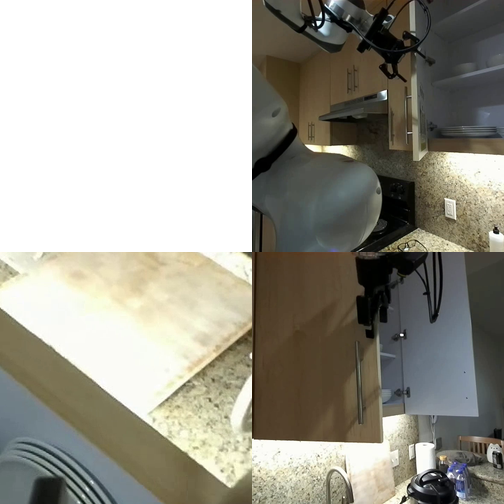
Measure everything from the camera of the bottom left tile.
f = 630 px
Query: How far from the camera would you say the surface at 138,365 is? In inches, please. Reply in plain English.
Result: The distance from the camera to the surface at 138,365 is 42 inches.
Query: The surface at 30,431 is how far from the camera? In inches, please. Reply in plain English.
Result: The surface at 30,431 has a depth from the camera of 27 inches.
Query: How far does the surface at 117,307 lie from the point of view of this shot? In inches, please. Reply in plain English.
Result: Seen from the camera, the surface at 117,307 lies at a depth of 45 inches.
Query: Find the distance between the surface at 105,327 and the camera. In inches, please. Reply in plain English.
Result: The surface at 105,327 lies at roughly 44 inches from the camera.
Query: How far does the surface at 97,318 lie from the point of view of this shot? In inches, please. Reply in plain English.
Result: From the viewpoint of this photo, the surface at 97,318 is 44 inches away.
